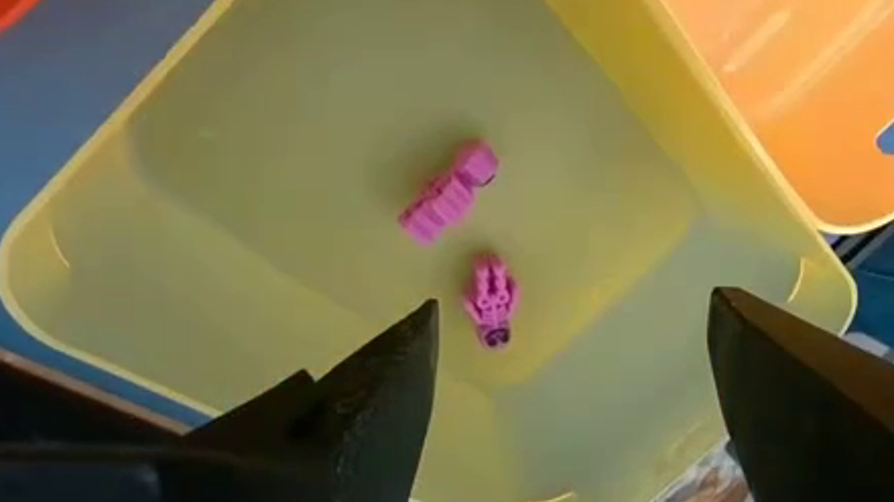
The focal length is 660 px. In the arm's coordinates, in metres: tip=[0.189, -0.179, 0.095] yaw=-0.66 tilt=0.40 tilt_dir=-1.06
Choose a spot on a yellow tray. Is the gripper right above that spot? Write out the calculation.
Yellow tray: at (208, 155)
Where the gripper would land: (406, 114)
Gap right in the image ≈ -0.055 m
Gap up in the image ≈ -0.005 m
Image right, in the arm's axes = (cos(yaw), sin(yaw)) = (cos(-0.66), sin(-0.66)) = (0.790, -0.613)
Image up, in the arm's axes = (-sin(yaw), cos(yaw)) = (0.613, 0.790)
Move = gap right · image right + gap up · image up = -0.055 · (0.790, -0.613) + (-0.005) · (0.613, 0.790) = (-0.047, 0.030) m
Target = tip + move = (0.189, -0.179) + (-0.047, 0.030) = (0.142, -0.149) m
Length of the move = √((-0.047)² + 0.030²) = 0.056 m
Lined up (within 0.02 m)? 0.056 ≥ 0.02, so no
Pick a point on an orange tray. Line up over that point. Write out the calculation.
Orange tray: at (817, 15)
Where the gripper would land: (406, 114)
Gap right in the image ≈ 0.138 m
Gap up in the image ≈ 0.020 m
Image right, in the arm's axes = (cos(yaw), sin(yaw)) = (cos(-0.66), sin(-0.66)) = (0.790, -0.613)
Image up, in the arm's axes = (-sin(yaw), cos(yaw)) = (0.613, 0.790)
Move = gap right · image right + gap up · image up = 0.138 · (0.790, -0.613) + 0.020 · (0.613, 0.790) = (0.121, -0.069) m
Target = tip + move = (0.189, -0.179) + (0.121, -0.069) = (0.310, -0.248) m
Length of the move = √(0.121² + (-0.069)²) = 0.139 m
Lined up before moving (within 0.02 m)? 0.139 ≥ 0.02, so no
